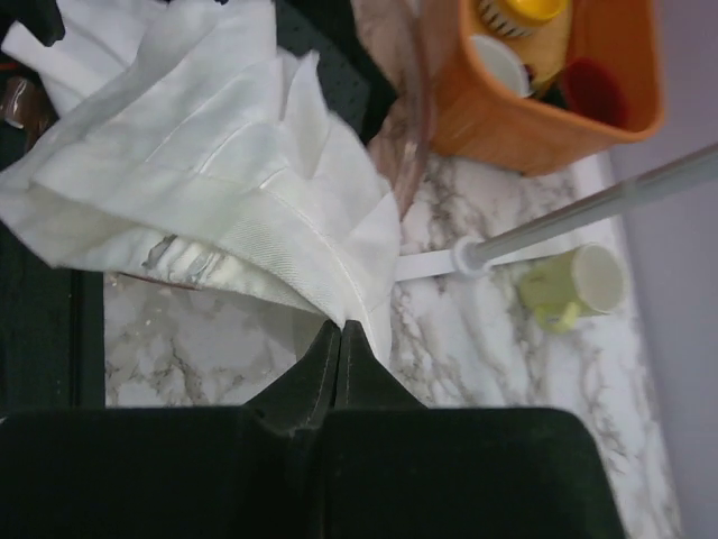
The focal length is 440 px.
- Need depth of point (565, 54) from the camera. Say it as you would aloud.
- Six hundred fifty-nine millimetres.
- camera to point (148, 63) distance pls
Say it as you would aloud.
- Two hundred fifty-three millimetres.
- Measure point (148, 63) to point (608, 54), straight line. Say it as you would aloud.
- Six hundred nine millimetres.
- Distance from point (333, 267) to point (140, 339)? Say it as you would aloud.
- Three hundred fifty-eight millimetres.
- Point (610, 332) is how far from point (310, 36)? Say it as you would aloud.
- Five hundred sixty-eight millimetres.
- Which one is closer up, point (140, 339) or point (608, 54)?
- Point (140, 339).
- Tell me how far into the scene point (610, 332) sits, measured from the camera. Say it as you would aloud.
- Six hundred forty-two millimetres.
